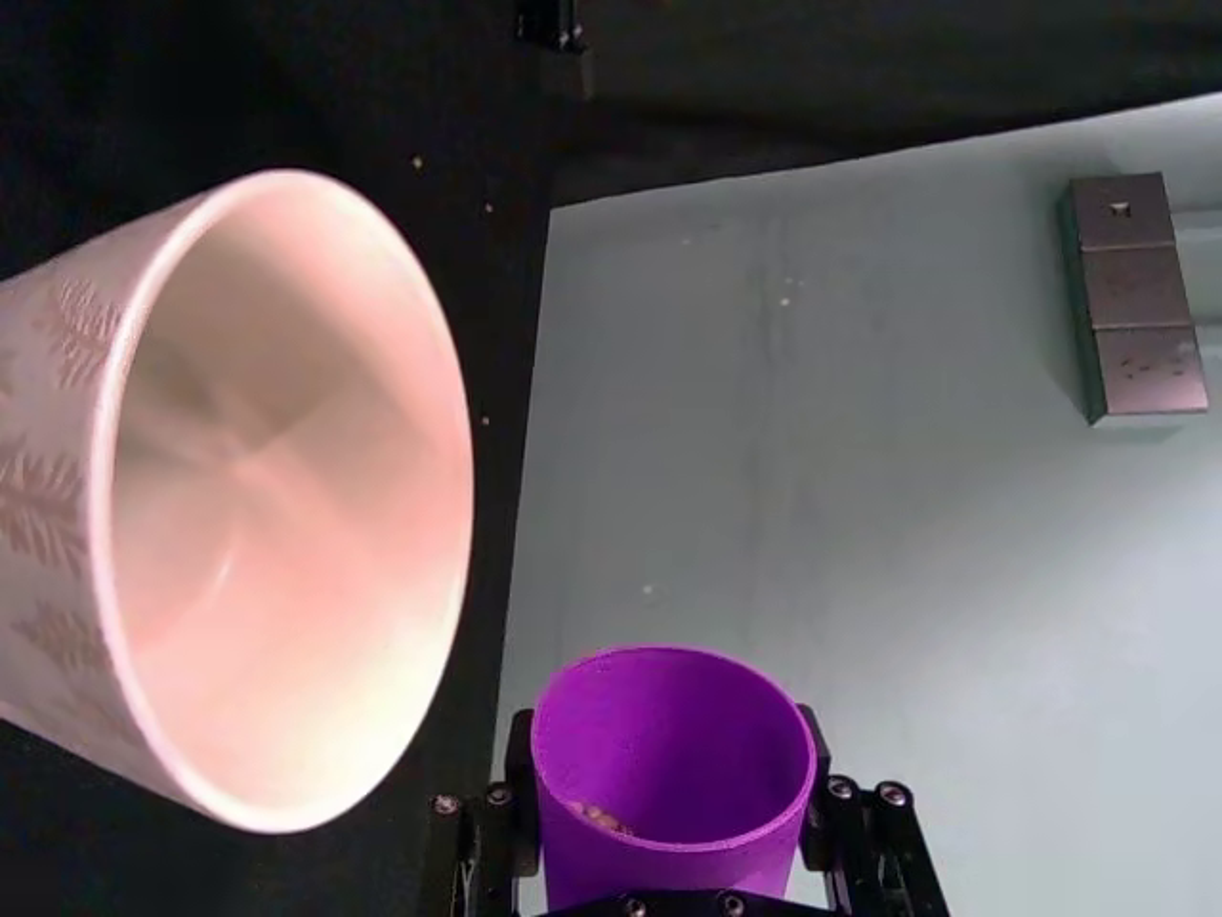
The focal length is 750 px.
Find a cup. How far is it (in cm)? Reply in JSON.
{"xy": [235, 430], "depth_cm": 21.6}
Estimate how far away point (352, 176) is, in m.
0.312
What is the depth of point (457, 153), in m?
0.403
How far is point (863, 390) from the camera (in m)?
0.792
